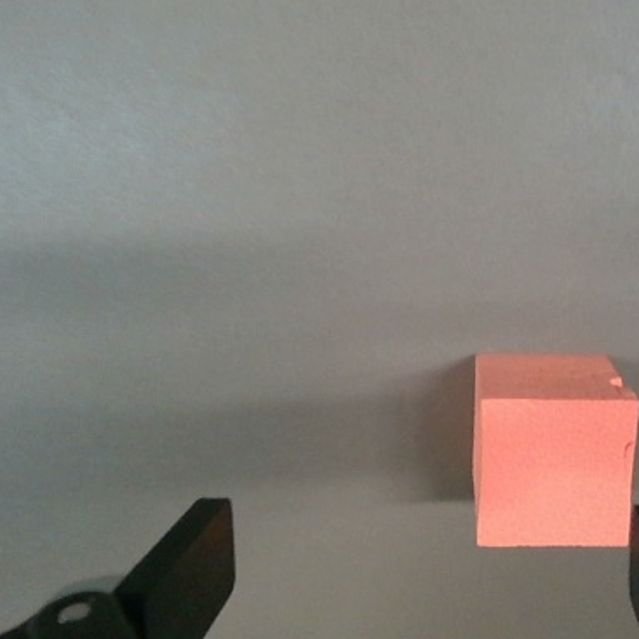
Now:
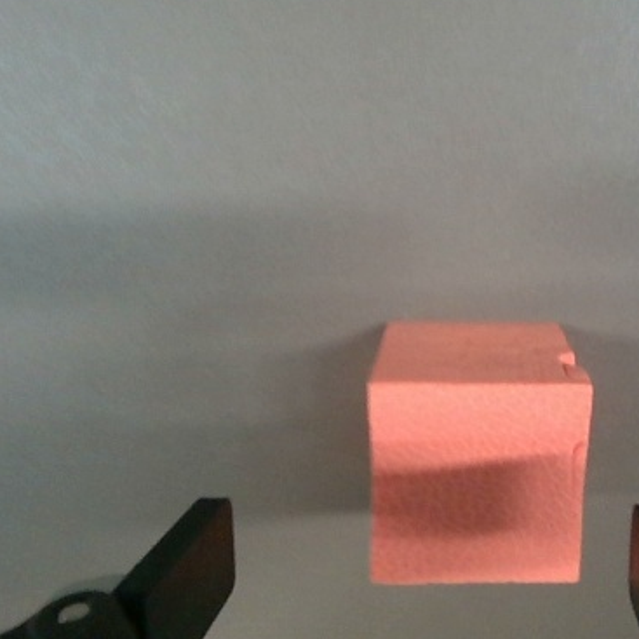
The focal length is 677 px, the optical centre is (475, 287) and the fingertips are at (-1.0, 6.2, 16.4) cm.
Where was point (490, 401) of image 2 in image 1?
[565, 412]
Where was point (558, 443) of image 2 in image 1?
[613, 445]
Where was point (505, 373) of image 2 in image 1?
[575, 392]
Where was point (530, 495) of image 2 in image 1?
[593, 484]
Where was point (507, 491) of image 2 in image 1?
[577, 481]
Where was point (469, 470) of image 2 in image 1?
[550, 466]
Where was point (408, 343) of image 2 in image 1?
[496, 370]
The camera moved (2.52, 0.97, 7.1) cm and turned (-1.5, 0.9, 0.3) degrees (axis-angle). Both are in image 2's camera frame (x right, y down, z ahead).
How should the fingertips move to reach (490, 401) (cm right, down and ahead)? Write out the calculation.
In image 1: (565, 412)
Lens distortion: small
Without the rotation = (565, 412) rotated by (1.5, -0.9, -0.3) degrees = (554, 393)
Parallax in x = 554 - 490 = 64 px
Pixels from centre = 554 - 475 = 79 px
Depth = (focal length * move right - pixels from centre * move ahead) / parallax = (677 * 2.52 - 79 * 7.1) / 64 = (1706.04 - 560.9) / 64 = 1145.14 / 64 = 17.9 cm
Right of the camera = (x - centre x) * depth / focal length = (490 - 475) * 17.9 / 677 = 0.4 cm
Down from the camera = (y - centre y) * depth / focal length = (401 - 287) * 17.9 / 677 = 3.0 cm
Offset = (right, down, depth) - fingertips = (0.4, 3.0, 17.9) - (-1.0, 6.2, 16.4) = (1.4, -3.2, 1.5) cm
Between the fingers? no
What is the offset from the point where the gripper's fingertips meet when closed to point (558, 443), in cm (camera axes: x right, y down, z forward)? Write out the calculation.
In image 1: (613, 445)
Lens distortion: small
Without the rotation = (613, 445) rotated by (1.5, -0.9, -0.3) degrees = (602, 425)
Parallax in x = 602 - 558 = 44 px
Pixels from centre = 602 - 475 = 127 px
Depth = (focal length * move right - pixels from centre * move ahead) / parallax = (677 * 2.52 - 127 * 7.1) / 44 = (1706.04 - 901.7) / 44 = 804.34 / 44 = 18.3 cm
Right of the camera = (x - centre x) * depth / focal length = (558 - 475) * 18.3 / 677 = 2.2 cm
Down from the camera = (y - centre y) * depth / focal length = (443 - 287) * 18.3 / 677 = 4.2 cm
Offset = (right, down, depth) - fingertips = (2.2, 4.2, 18.3) - (-1.0, 6.2, 16.4) = (3.2, -2.0, 1.9) cm
Between the fingers? no
